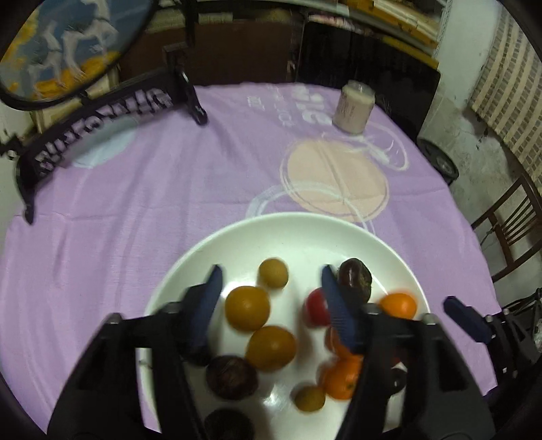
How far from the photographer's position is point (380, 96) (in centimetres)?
90.3

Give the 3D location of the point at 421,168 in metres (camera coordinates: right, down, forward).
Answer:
(0.287, -0.089, 0.314)

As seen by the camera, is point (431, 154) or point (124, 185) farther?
point (431, 154)

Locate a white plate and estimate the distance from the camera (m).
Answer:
(298, 234), 0.190 m

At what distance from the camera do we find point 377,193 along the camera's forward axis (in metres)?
0.26

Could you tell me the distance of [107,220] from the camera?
19.6 centimetres

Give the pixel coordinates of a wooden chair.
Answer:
[508,230]

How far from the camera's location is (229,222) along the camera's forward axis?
21.4cm

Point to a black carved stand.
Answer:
(99, 122)

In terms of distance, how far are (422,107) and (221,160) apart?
4.700 ft

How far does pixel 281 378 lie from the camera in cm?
13.0

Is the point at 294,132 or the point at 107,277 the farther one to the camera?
the point at 294,132

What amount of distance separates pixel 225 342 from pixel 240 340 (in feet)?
0.04

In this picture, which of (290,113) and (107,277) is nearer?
(107,277)

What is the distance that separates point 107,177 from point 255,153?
0.741 ft

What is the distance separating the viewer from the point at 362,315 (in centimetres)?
7.6

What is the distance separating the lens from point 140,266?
0.17 meters

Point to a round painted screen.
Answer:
[64,47]

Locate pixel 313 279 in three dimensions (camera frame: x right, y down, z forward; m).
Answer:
(0.039, 0.059, 0.182)

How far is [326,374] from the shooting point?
0.12 metres

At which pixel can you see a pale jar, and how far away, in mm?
(353, 107), 305 mm

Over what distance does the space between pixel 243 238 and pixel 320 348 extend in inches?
4.68
